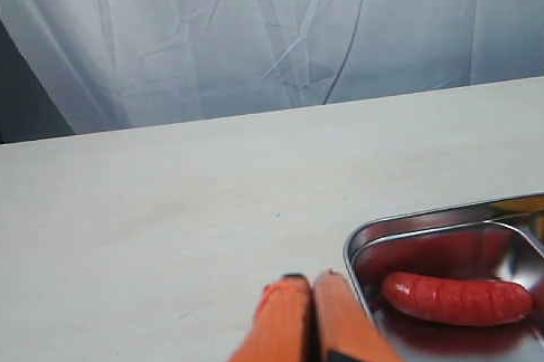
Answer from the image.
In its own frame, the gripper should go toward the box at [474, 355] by 10.3 centimetres to the right and 15.6 centimetres down.
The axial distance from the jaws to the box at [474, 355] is 18.0 centimetres.
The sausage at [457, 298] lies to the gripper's right.
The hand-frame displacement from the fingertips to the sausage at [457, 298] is 9.5 centimetres to the right, 12.8 centimetres down and 19.8 centimetres forward.
